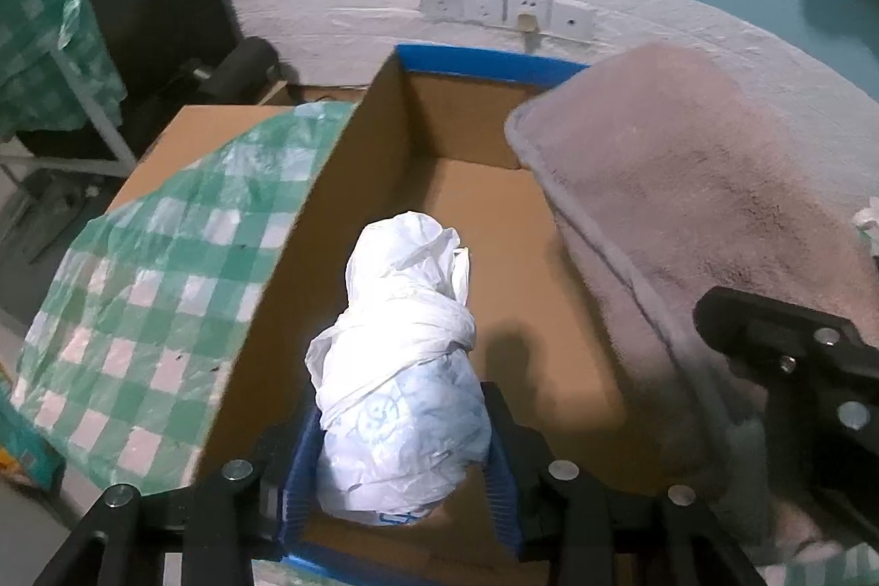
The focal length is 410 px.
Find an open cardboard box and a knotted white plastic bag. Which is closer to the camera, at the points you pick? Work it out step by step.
Open cardboard box: at (291, 262), depth: about 18.9 cm
Knotted white plastic bag: at (402, 389), depth: about 9.2 cm
Compare the depths: 9.2 < 18.9
Closer to the camera: knotted white plastic bag
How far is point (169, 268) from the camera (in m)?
0.330
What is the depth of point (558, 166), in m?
0.146
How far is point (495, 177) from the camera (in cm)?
32.9
